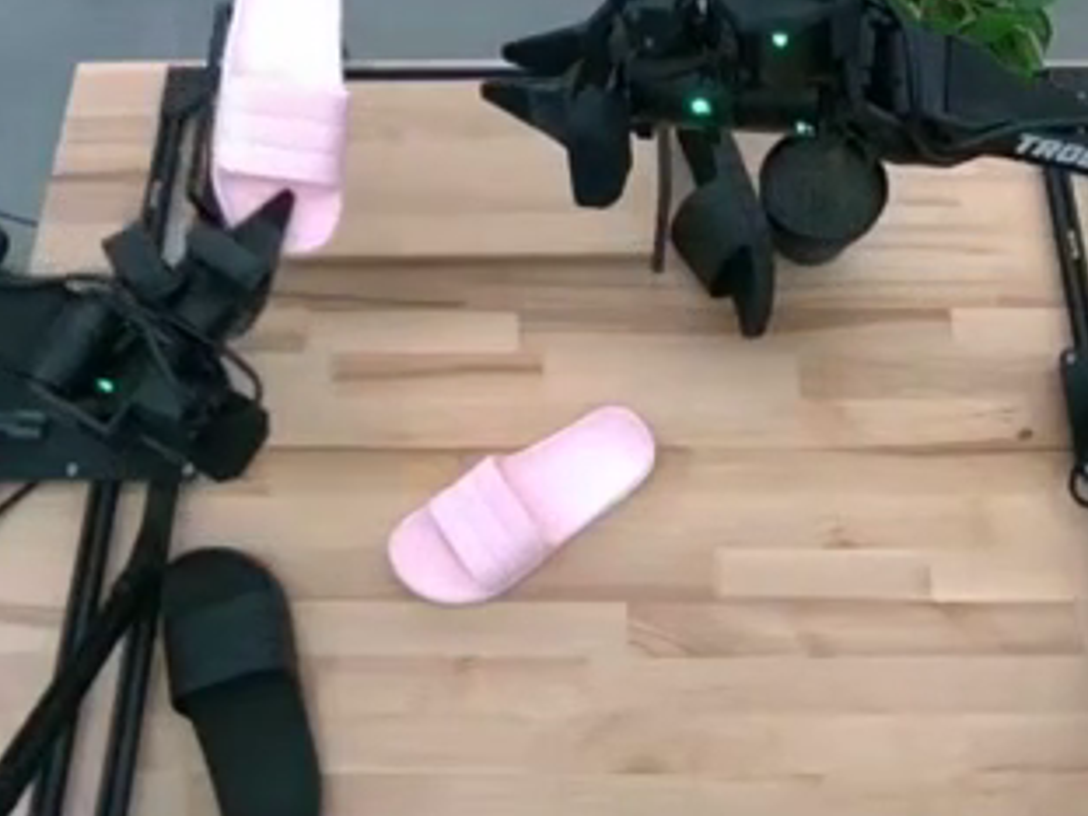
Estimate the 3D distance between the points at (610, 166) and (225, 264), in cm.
30.4
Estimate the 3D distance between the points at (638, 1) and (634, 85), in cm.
6.5
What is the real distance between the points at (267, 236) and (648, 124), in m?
0.34
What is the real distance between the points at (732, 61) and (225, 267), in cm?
37.0
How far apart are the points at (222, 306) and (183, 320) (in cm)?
2.8
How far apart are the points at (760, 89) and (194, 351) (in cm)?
44.9
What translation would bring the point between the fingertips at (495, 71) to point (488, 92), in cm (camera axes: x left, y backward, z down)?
0.2, 2.0, 1.6
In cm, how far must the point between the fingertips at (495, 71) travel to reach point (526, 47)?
2.7
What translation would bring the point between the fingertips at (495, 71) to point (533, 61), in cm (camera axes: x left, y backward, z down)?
-2.3, -1.6, -0.9
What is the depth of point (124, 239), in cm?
80.1
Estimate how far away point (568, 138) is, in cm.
59.9
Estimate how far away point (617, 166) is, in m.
0.61
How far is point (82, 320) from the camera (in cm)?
73.0
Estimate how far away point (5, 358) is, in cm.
71.6
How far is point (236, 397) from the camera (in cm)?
74.5
